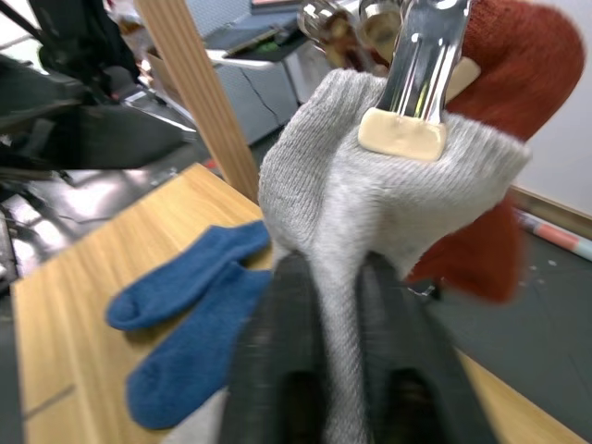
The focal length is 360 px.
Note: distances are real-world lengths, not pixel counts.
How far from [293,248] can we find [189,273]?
0.985ft

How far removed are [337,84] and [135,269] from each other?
388 mm

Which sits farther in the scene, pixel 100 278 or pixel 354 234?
pixel 100 278

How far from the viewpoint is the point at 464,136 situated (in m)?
0.082

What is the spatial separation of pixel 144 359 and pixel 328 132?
0.973 ft

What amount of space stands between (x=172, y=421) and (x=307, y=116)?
0.268 m

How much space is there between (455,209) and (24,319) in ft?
1.611

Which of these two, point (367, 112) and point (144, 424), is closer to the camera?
point (367, 112)

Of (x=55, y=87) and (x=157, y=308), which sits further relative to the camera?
(x=157, y=308)

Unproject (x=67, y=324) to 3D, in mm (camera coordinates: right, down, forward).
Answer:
(-248, 113, 385)

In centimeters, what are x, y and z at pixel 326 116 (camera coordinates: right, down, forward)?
(0.8, -2.7, 9.4)

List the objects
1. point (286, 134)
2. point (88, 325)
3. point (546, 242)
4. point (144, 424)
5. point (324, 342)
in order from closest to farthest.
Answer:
1. point (324, 342)
2. point (286, 134)
3. point (144, 424)
4. point (88, 325)
5. point (546, 242)

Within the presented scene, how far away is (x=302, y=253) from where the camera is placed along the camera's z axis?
0.092 metres

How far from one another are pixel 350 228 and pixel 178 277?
0.321m

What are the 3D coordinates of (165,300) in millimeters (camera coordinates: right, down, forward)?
(-127, 78, 349)

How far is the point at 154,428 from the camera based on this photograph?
26.9cm

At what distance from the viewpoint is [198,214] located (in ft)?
1.494

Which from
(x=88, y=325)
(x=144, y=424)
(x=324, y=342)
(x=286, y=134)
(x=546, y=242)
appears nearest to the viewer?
(x=324, y=342)

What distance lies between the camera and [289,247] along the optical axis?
0.098 metres

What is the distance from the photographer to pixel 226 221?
0.425 m

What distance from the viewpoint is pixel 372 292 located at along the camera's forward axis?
0.072 metres

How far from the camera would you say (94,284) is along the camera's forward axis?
0.418m

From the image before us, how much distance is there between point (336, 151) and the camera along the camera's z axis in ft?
0.311
